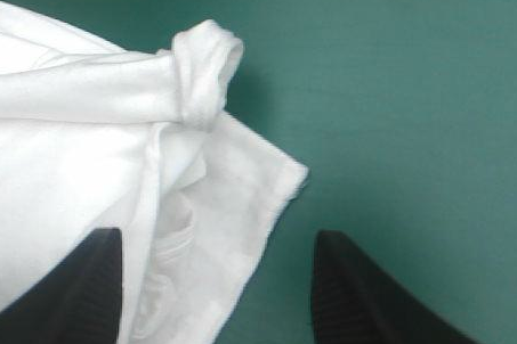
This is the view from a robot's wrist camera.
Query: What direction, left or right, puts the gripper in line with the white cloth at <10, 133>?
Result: Left!
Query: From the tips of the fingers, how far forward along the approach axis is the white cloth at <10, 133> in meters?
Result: That'd be 0.152 meters.
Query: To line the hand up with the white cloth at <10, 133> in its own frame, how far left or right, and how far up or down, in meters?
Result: It's 0.099 meters left and 0.030 meters down.
